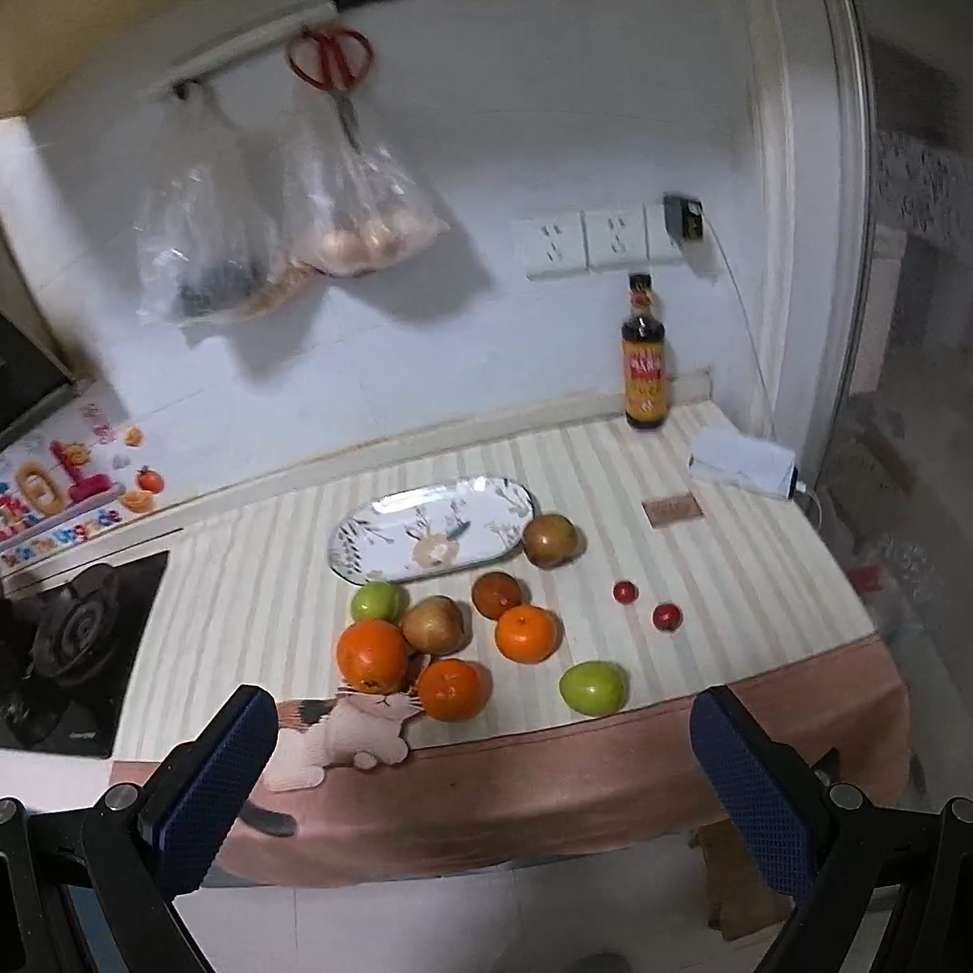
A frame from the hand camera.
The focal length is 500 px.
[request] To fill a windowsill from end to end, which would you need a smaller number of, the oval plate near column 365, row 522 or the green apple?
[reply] the oval plate
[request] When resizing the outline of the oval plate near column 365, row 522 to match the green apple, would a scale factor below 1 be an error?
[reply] no
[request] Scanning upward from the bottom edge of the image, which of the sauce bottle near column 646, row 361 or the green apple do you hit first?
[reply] the green apple
